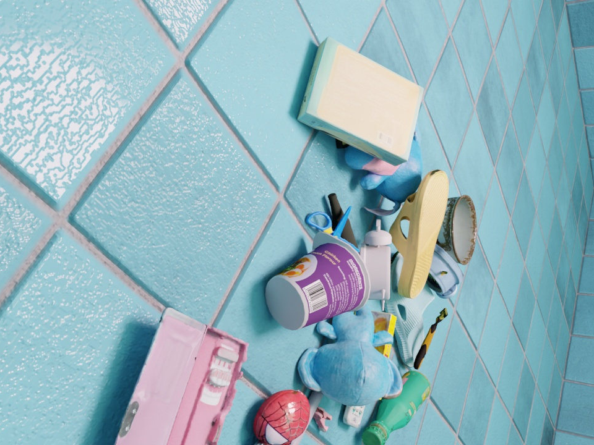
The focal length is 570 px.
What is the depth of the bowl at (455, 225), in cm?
129.9
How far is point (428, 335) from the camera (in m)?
1.20
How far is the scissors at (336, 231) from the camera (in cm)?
94.4
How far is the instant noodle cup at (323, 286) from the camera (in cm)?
84.9
